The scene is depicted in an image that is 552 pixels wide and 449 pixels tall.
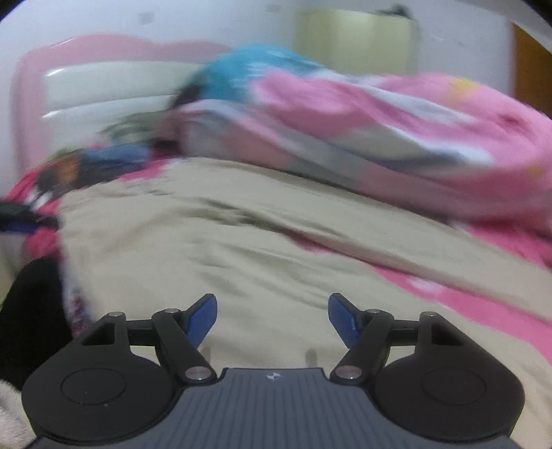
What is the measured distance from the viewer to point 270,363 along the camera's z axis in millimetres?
176

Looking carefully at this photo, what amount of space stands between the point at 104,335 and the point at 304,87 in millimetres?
569

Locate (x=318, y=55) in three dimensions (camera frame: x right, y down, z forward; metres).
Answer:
(0.413, -1.647, 1.927)

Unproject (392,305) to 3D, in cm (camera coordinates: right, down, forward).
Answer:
(11.7, 6.9, 23.0)

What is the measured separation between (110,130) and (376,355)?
1188mm

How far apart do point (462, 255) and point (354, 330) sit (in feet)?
1.151

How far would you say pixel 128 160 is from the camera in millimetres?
624

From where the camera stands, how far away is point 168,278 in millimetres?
254

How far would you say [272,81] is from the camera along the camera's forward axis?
1.838ft

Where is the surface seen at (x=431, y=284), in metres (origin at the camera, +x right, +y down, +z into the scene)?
(0.196, 0.060, 0.275)

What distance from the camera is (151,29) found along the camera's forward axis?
0.907 m

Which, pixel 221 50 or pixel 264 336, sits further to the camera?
pixel 221 50

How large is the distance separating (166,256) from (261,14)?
2.159 m

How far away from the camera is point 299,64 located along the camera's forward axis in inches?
30.31

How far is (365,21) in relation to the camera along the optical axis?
1573 mm

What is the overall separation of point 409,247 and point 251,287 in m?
0.242

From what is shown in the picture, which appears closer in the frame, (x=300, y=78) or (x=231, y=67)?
(x=300, y=78)

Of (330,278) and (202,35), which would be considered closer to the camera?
(330,278)

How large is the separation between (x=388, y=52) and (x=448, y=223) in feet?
6.661

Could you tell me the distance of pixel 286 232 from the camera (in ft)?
1.160

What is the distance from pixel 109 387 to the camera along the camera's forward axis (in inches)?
1.79

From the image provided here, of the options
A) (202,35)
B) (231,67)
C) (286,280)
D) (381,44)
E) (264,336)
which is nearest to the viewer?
(264,336)

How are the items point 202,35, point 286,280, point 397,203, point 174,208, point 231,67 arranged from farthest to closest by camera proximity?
1. point 202,35
2. point 231,67
3. point 397,203
4. point 174,208
5. point 286,280
